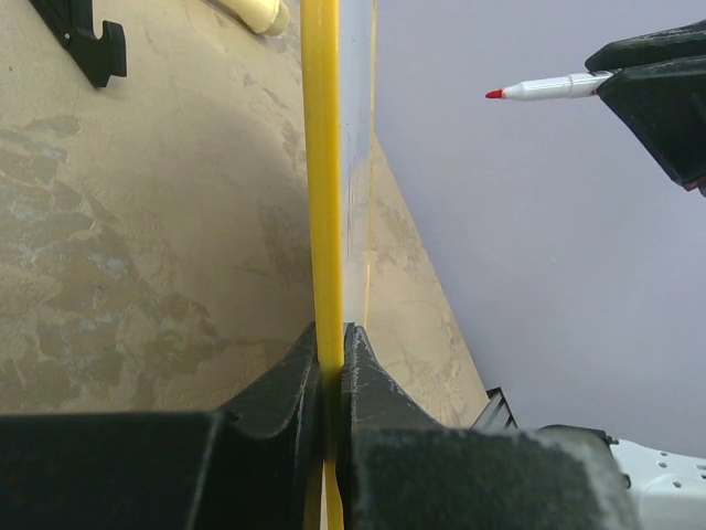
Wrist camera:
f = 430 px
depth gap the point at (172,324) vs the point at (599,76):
0.08 meters
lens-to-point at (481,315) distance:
0.71 meters
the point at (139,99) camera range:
0.31 meters
